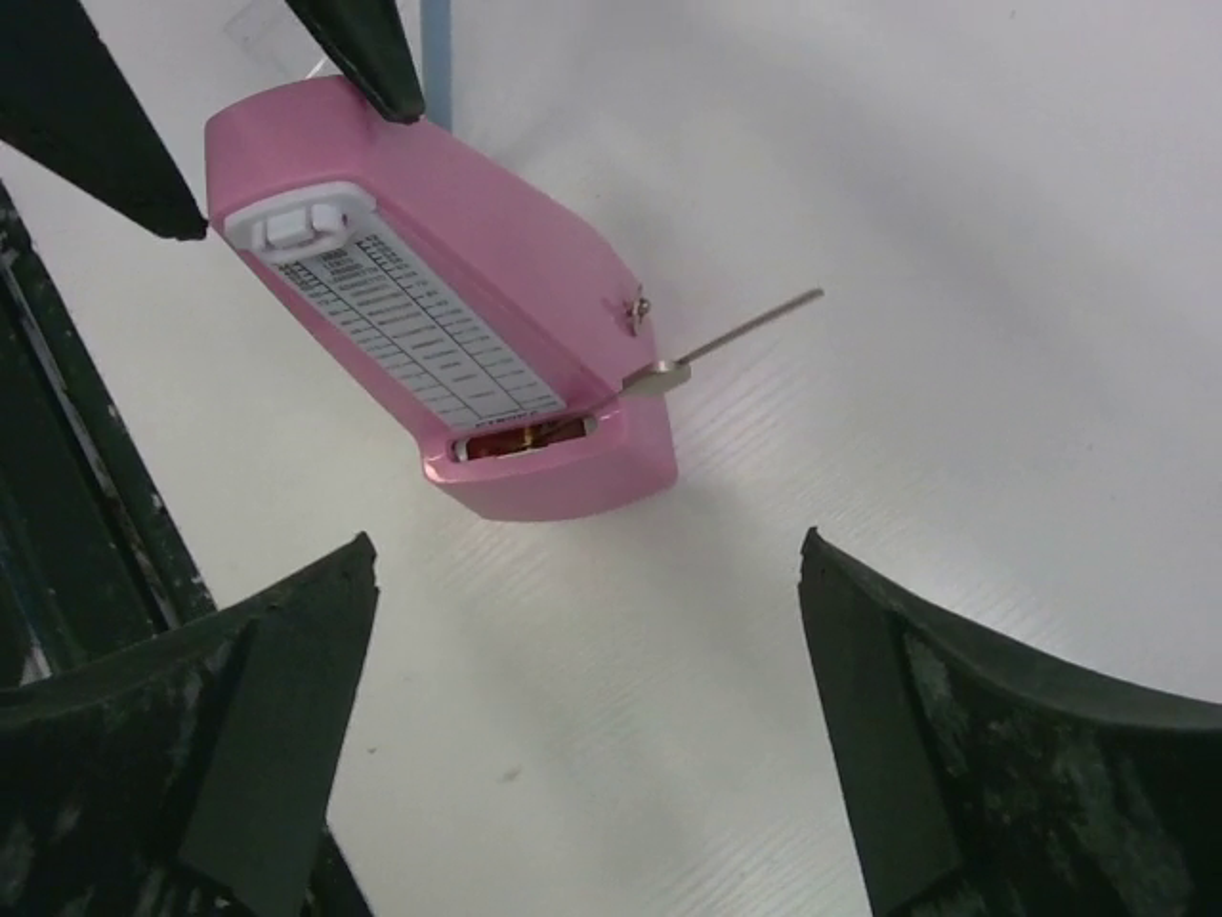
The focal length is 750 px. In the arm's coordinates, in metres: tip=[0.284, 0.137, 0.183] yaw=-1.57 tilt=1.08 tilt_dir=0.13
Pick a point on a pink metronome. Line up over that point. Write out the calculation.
Pink metronome: pixel (489, 319)
Where the gripper would land: (695, 586)
Error right in the image ~ -0.037 m
Error up in the image ~ 0.068 m
Image right, in the arm's axes = (cos(yaw), sin(yaw)) = (cos(-1.57), sin(-1.57)) = (0.001, -1.000)
Image up, in the arm's axes = (-sin(yaw), cos(yaw)) = (1.000, 0.001)
Move = error right * image right + error up * image up = -0.037 * (0.001, -1.000) + 0.068 * (1.000, 0.001) = (0.068, 0.037) m
Target = tip + move = (0.284, 0.137) + (0.068, 0.037) = (0.352, 0.174) m
Length of the move = sqrt(0.068**2 + 0.037**2) = 0.077 m
Lined up to begin with (within 0.02 m)? 0.077 >= 0.02, so no
